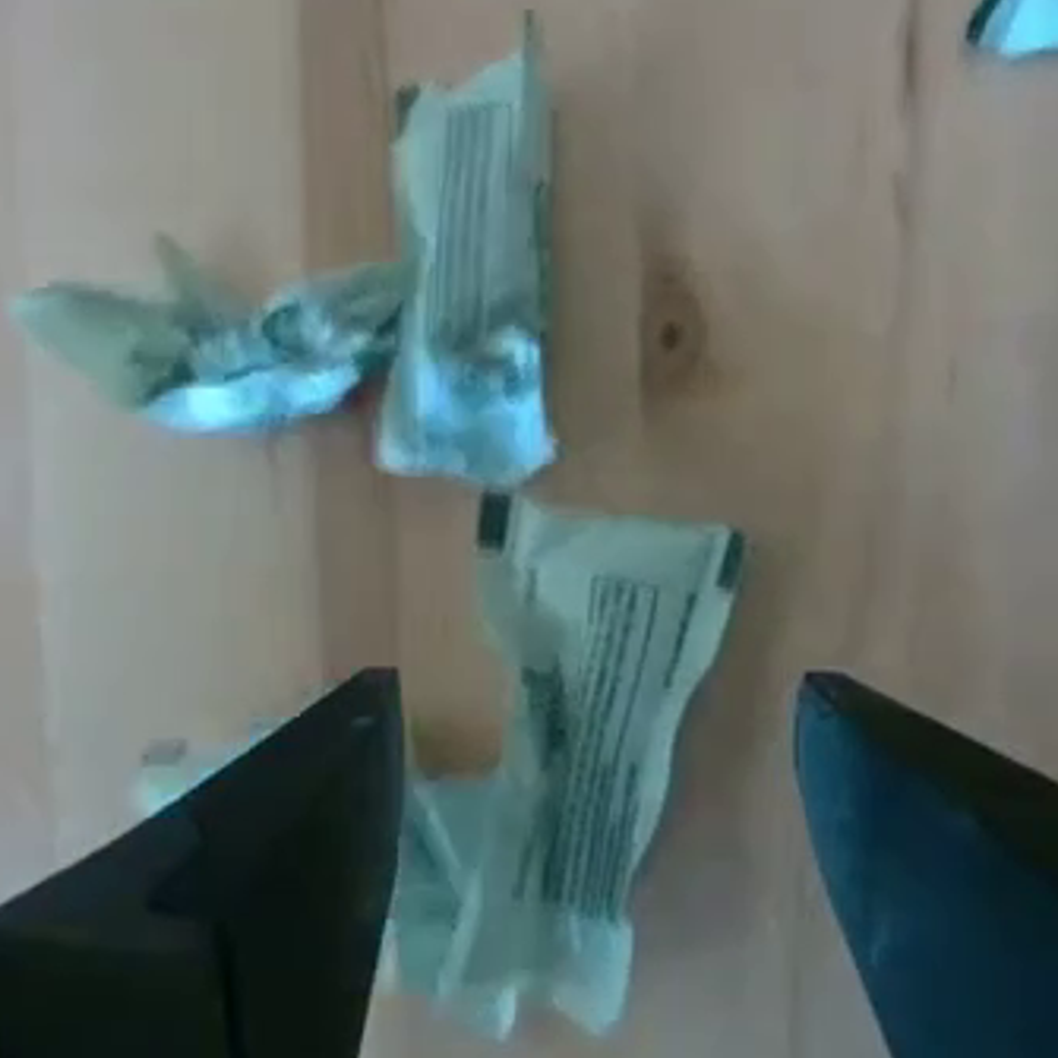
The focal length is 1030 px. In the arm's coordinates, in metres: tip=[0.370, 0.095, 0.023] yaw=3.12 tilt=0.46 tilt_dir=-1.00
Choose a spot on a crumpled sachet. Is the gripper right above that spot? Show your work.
Crumpled sachet: at (582, 750)
Spot straight below the gripper: (621, 702)
Error right in the picture ≈ -0.005 m
Error up in the picture ≈ -0.006 m
Picture right, in the arm's axes = (cos(yaw), sin(yaw)) = (cos(3.12), sin(3.12)) = (-1.000, 0.022)
Picture up, in the arm's axes = (-sin(yaw), cos(yaw)) = (-0.022, -1.000)
Move = error right × picture right + error up × picture up = -0.005 × (-1.000, 0.022) + (-0.006) × (-0.022, -1.000) = (0.005, 0.006) m
New position = tip + move = (0.370, 0.095) + (0.005, 0.006) = (0.375, 0.101) m
Distance to move = √(0.005² + 0.006²) = 0.008 m
Lined up (within 0.02 m)? 0.008 < 0.02, so yes
